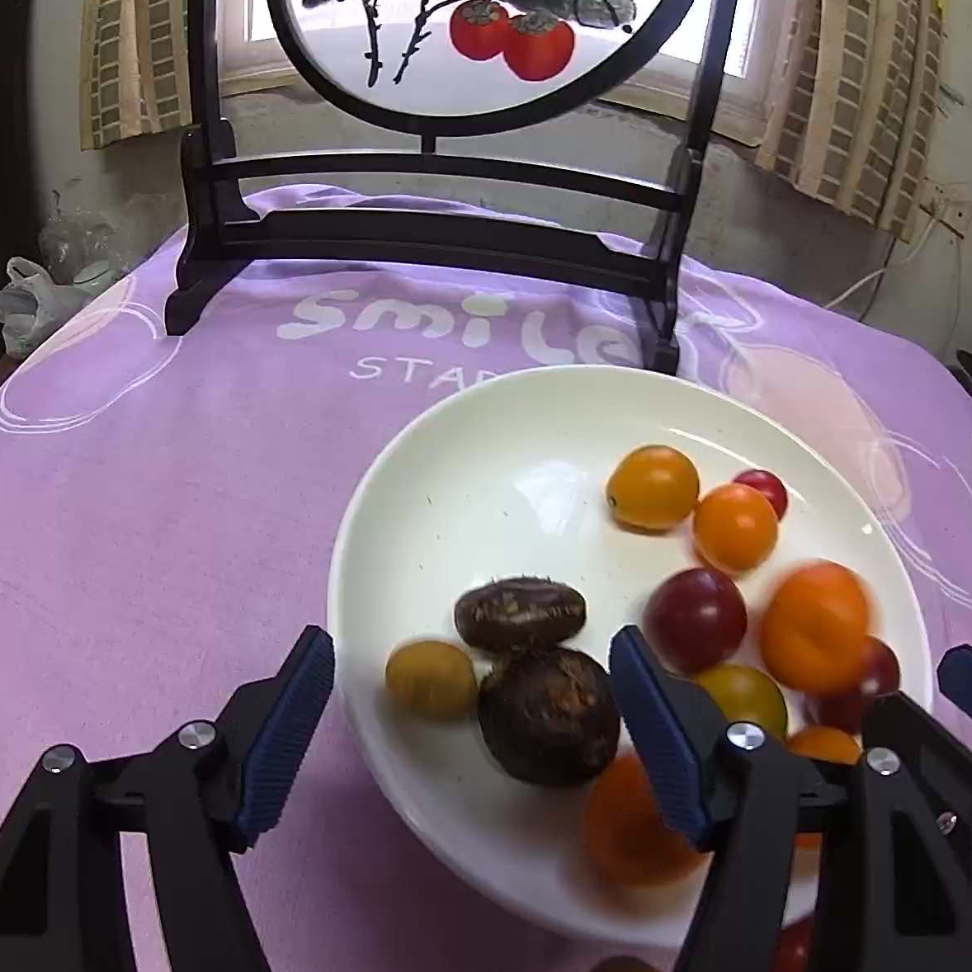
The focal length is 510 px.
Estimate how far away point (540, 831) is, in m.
0.130
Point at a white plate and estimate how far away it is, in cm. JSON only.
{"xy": [493, 484], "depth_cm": 22.3}
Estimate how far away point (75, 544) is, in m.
0.185
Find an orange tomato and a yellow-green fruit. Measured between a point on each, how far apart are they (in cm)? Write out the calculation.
Orange tomato: at (818, 615), depth ~ 14.3 cm
Yellow-green fruit: at (429, 674), depth ~ 14.2 cm
Gap across the image ~ 13.3 cm
Depth gap = 14.3 - 14.2 = 0.1 cm
Distance = sqrt(gap across the image**2 + depth gap**2) = sqrt(13.3**2 + 0.1**2) = 13.3 cm
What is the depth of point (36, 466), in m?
0.207
